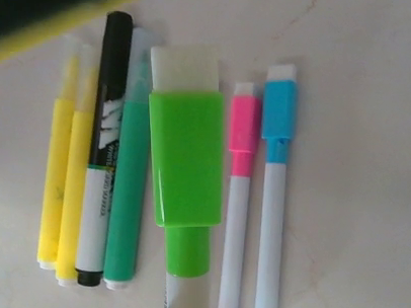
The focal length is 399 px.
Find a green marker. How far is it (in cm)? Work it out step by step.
Pixel: (128, 187)
Edges: (118, 286), (148, 31)
Size in pixels = sqrt((148 - 118)**2 + (286 - 31)**2) = 257 px
True size ~ 13.3 cm
Distance = focal length * true size / size in pixels = 399 * 13.3 / 257 = 20.6 cm
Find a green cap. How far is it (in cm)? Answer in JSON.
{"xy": [185, 157], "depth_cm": 6.9}
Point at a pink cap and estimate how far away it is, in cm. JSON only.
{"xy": [242, 123], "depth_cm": 17.4}
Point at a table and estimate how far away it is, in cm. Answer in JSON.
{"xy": [391, 224], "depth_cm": 15.8}
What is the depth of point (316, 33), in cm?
17.0
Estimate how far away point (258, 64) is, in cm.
18.2
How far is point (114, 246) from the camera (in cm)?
20.7
